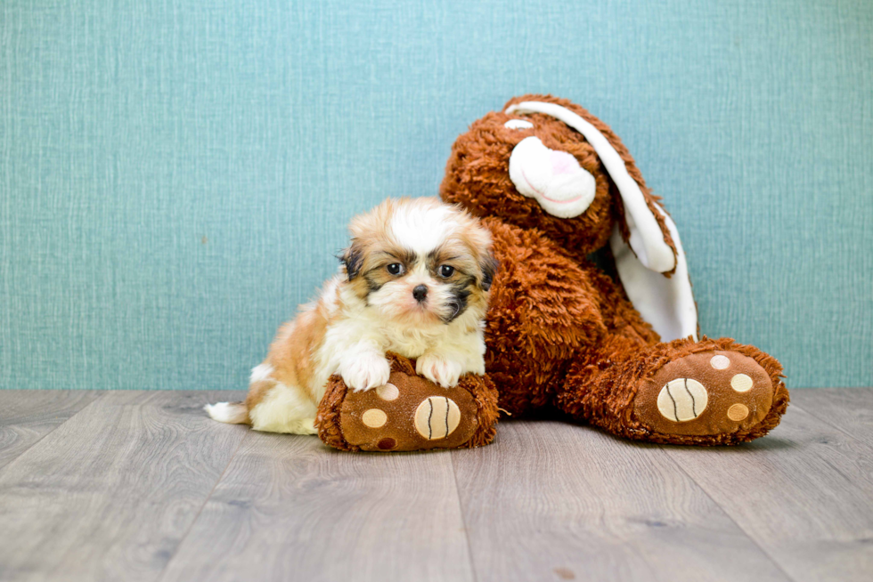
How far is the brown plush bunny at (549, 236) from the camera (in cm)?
69.7
